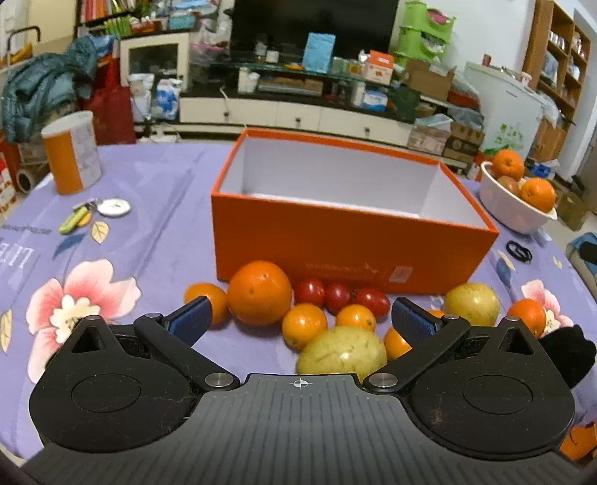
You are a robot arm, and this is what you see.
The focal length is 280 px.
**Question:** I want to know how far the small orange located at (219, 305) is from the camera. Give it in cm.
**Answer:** 22.3

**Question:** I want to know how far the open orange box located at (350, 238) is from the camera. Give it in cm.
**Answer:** 24.3

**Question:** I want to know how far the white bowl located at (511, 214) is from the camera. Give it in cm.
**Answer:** 44.1

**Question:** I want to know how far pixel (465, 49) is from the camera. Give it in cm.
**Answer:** 160.7

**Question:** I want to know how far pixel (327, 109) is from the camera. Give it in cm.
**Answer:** 145.5

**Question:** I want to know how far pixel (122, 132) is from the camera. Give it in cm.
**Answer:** 124.0

